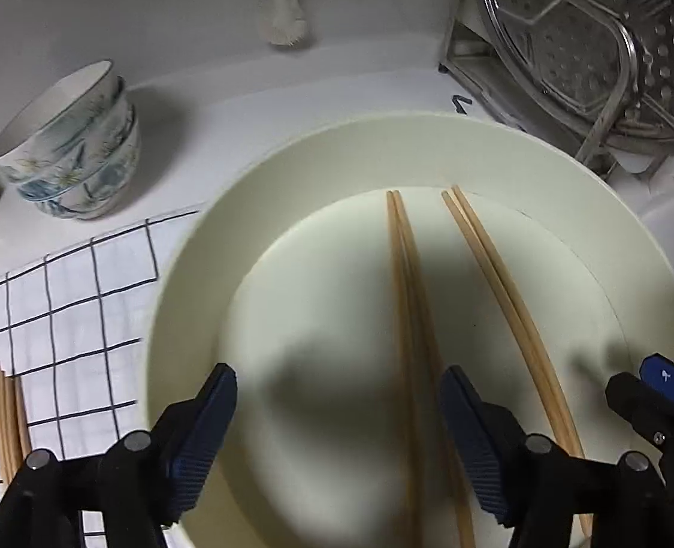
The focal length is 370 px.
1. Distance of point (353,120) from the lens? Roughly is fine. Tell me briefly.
Looks like 19 cm.
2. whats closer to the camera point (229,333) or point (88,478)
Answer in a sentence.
Point (88,478) is nearer.
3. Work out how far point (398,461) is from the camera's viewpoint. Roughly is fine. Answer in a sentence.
It's roughly 16 cm from the lens.
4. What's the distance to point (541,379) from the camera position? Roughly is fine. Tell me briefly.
Approximately 18 cm.
